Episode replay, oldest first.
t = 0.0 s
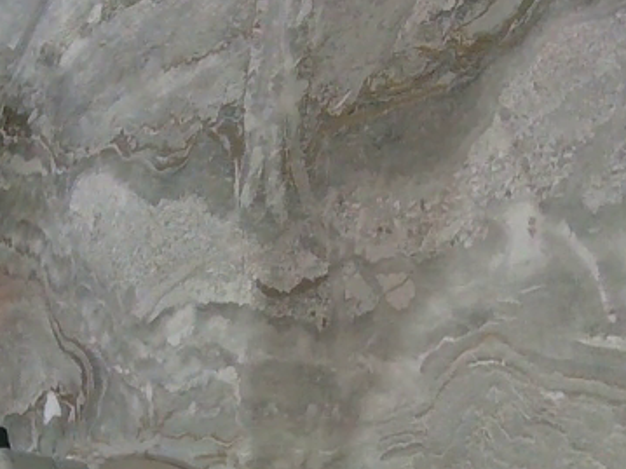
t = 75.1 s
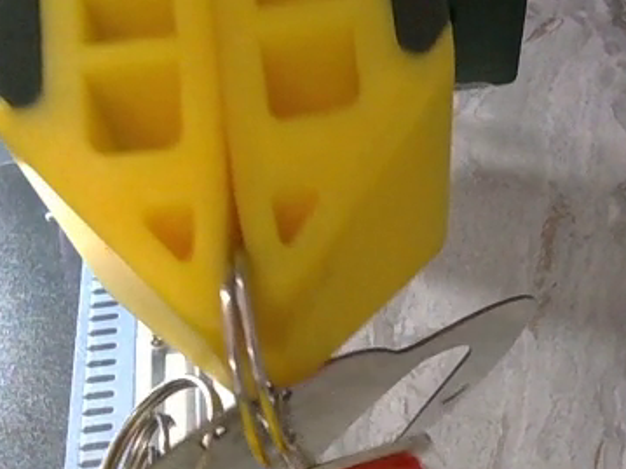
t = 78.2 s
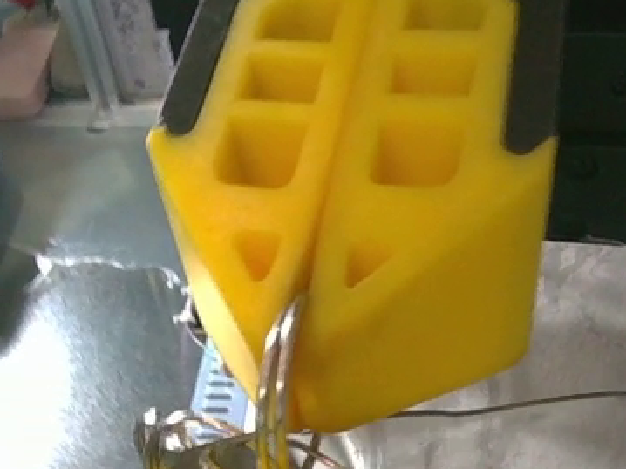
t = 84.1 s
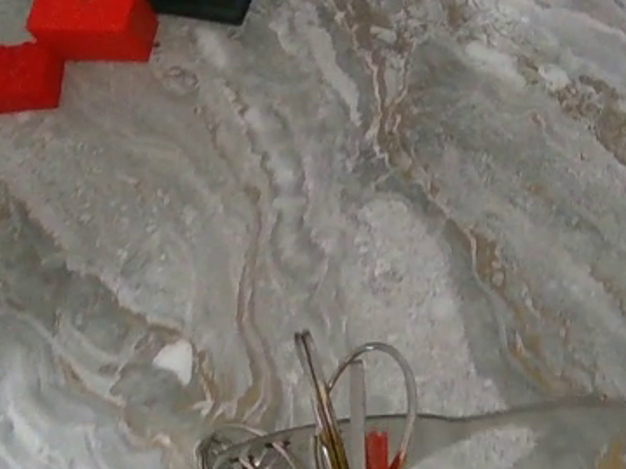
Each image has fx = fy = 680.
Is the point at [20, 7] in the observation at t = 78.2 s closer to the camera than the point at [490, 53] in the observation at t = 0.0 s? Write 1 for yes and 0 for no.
0

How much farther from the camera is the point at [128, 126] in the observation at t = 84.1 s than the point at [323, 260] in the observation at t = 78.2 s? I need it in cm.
30.9

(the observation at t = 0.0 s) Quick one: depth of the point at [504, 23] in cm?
20.4

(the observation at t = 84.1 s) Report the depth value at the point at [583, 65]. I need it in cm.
34.4

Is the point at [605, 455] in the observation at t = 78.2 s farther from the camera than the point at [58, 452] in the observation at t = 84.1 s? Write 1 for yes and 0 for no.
1

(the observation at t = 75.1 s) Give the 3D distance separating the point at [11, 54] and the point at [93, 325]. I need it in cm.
40.4

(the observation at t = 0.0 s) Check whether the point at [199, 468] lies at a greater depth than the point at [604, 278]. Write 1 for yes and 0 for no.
1

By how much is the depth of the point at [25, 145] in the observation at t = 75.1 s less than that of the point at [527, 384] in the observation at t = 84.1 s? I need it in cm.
21.3

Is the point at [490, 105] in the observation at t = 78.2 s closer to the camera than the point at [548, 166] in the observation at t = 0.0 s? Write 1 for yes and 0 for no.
1

